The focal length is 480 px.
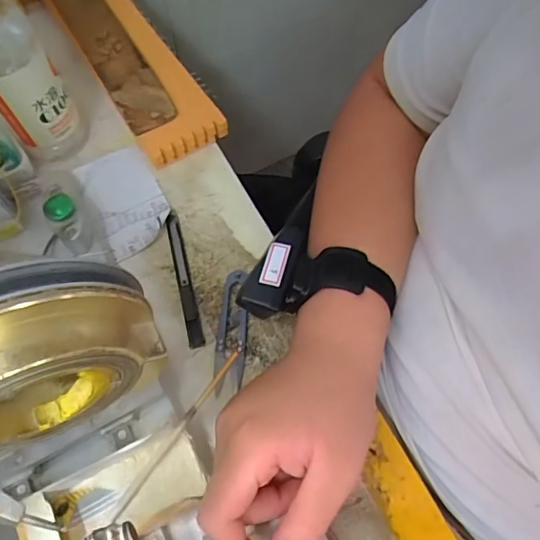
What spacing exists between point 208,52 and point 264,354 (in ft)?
1.795

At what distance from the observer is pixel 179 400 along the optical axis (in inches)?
14.48

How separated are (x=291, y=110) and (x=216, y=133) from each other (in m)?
0.534

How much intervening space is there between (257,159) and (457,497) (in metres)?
0.789

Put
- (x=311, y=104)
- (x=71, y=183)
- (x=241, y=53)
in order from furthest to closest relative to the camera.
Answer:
(x=311, y=104) > (x=241, y=53) > (x=71, y=183)

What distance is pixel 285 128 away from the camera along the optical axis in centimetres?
97.4

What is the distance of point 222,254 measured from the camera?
1.364 ft

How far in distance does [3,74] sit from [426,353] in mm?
378

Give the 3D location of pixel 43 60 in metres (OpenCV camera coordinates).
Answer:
(-0.182, -0.169, 0.389)

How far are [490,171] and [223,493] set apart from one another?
23.4 cm

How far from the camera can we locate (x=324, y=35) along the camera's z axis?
83.5 centimetres

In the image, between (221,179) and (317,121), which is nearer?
(221,179)

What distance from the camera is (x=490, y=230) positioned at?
27.9 cm

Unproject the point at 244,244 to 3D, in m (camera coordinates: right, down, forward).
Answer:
(-0.022, -0.022, 0.419)

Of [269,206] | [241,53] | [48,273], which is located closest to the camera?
[48,273]

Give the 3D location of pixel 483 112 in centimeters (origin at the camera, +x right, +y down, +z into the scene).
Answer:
(12.6, -9.3, 28.6)

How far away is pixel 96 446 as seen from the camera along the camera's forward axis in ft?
1.080

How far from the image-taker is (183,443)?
320 mm

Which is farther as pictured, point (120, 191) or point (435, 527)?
point (120, 191)

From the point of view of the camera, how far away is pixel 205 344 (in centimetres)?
38.1

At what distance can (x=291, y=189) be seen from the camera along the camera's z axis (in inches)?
23.26

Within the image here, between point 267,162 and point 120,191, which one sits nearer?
point 120,191

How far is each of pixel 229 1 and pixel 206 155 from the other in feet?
1.139
